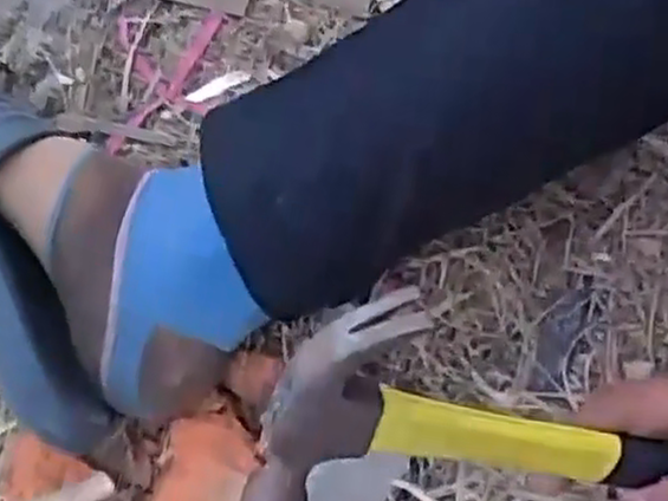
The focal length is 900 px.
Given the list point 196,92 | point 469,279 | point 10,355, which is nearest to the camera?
point 10,355

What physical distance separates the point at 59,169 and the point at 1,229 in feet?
0.142

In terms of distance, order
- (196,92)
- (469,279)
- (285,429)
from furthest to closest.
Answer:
(196,92)
(469,279)
(285,429)

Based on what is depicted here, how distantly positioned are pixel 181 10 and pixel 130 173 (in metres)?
0.149

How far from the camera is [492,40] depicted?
439 millimetres

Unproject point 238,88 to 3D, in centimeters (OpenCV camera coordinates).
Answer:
(-5.8, -9.8, 53.5)

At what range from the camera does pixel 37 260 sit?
17.86 inches

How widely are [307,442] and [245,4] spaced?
0.327 metres

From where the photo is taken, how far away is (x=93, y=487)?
42.4cm

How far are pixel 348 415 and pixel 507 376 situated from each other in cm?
17.5

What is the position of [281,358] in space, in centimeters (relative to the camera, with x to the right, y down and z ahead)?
(-2.8, 5.6, 48.1)

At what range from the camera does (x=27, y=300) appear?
0.435 metres

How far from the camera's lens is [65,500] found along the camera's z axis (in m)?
0.419

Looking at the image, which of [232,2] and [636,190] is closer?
[636,190]

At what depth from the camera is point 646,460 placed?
0.350 m

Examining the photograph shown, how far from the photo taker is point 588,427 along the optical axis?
34.9 centimetres

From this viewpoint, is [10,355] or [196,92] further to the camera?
[196,92]

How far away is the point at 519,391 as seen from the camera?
466 millimetres

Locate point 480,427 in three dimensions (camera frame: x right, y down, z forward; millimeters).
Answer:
(52, 62, 331)

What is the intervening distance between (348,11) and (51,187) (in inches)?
8.18

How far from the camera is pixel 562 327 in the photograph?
476mm

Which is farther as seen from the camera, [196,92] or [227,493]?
[196,92]

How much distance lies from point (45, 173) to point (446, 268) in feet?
0.713
